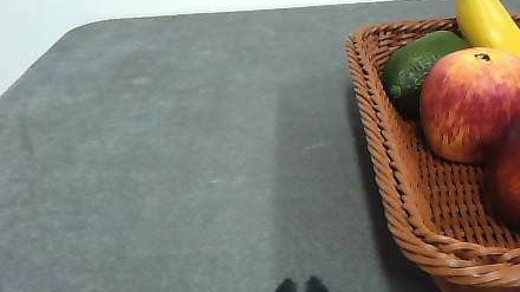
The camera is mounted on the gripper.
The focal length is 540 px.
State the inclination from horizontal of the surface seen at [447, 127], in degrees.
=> 86
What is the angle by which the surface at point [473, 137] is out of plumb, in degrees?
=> 10
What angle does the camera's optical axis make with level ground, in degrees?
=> 30
